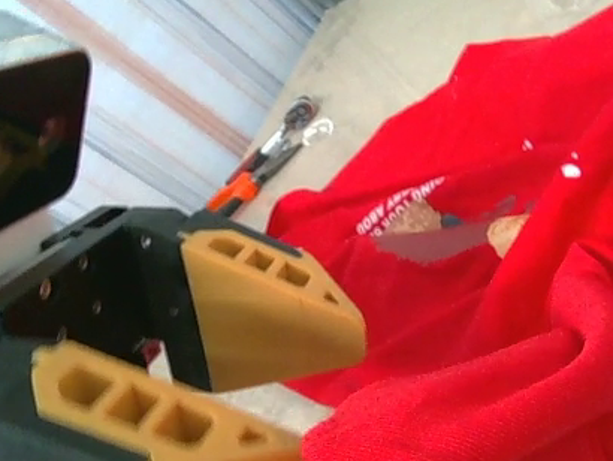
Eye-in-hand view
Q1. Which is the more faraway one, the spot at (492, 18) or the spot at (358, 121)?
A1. The spot at (358, 121).

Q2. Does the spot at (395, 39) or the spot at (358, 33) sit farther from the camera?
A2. The spot at (358, 33).

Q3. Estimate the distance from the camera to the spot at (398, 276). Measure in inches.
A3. 14.2 in.

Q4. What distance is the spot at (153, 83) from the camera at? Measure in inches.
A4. 32.4 in.

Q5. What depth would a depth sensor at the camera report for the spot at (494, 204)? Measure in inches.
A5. 13.9 in.

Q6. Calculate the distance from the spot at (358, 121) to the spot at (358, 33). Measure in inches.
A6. 7.5 in.

